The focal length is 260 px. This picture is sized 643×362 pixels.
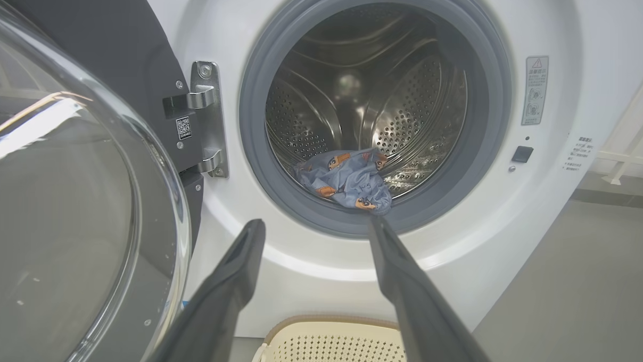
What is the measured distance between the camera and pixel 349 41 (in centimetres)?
51.2

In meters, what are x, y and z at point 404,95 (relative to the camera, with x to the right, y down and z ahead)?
(0.189, -0.193, 0.583)

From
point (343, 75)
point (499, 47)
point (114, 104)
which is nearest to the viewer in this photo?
point (114, 104)

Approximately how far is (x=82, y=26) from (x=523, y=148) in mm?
431

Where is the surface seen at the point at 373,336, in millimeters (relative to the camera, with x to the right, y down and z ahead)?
(88, 262, 435)

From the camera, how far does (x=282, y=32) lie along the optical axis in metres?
0.25

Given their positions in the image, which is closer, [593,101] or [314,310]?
[593,101]

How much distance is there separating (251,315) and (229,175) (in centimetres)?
27.3

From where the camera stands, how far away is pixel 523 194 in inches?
13.55

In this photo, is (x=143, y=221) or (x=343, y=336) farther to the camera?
(x=343, y=336)

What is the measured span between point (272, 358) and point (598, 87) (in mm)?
553

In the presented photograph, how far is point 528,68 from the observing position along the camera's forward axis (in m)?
0.27

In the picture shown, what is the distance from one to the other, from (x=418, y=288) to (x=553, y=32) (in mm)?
332

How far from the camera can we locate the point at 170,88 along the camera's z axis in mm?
216

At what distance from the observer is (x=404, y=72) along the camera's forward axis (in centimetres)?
55.4

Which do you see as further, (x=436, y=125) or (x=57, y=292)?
(x=436, y=125)

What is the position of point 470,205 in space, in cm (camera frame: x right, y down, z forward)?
(21.1, 3.4, 36.3)

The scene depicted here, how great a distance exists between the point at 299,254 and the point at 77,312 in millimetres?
263

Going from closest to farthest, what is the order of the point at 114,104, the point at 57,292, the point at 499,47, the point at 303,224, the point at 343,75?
the point at 114,104 → the point at 57,292 → the point at 499,47 → the point at 303,224 → the point at 343,75

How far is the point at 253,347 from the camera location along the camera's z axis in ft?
1.62

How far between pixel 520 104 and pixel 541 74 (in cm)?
3.5

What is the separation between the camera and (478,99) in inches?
11.98

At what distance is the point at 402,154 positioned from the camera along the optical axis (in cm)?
64.3
